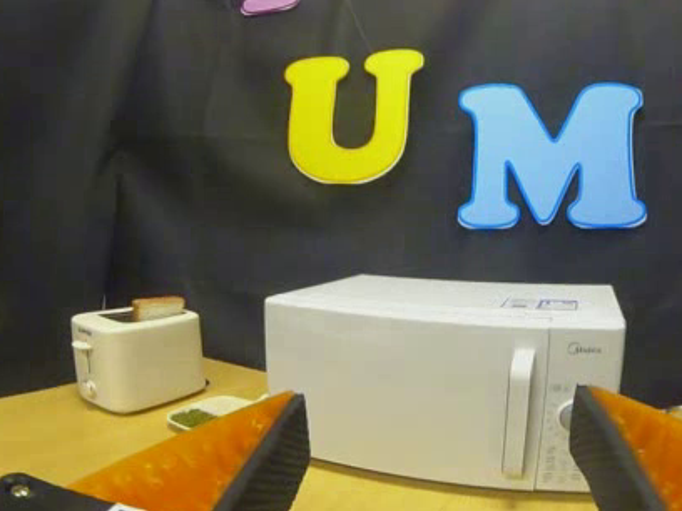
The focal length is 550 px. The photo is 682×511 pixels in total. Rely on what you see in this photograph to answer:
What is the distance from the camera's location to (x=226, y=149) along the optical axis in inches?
45.93

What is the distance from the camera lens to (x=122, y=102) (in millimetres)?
1240

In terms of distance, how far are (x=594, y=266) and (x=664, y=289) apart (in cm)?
13.1

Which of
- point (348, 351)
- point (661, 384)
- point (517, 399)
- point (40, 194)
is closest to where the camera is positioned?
point (517, 399)

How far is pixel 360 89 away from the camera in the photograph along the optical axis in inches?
41.50

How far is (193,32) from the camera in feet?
4.013

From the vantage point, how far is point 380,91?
40.73 inches

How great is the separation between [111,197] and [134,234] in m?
0.120

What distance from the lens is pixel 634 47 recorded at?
0.828 m

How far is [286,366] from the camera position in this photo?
61.7 cm

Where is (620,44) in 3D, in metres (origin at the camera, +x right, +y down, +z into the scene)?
(0.507, -0.442, 0.839)

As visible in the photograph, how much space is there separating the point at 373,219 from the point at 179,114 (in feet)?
1.836

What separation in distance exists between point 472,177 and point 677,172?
1.213ft

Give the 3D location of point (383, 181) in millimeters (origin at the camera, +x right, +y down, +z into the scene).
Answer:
(79, -161, 1026)

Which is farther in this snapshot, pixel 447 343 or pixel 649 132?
pixel 649 132

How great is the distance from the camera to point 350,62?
106.9cm

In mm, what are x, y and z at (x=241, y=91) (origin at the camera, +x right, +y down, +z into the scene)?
(-235, -412, 1167)

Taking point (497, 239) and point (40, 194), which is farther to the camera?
point (40, 194)

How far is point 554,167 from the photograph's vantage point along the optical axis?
0.887 metres

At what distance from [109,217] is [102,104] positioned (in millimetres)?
309

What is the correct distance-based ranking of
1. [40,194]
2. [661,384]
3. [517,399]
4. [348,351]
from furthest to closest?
1. [40,194]
2. [661,384]
3. [348,351]
4. [517,399]

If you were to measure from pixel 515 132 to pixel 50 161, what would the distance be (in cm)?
99.0

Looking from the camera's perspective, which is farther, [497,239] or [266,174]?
[266,174]
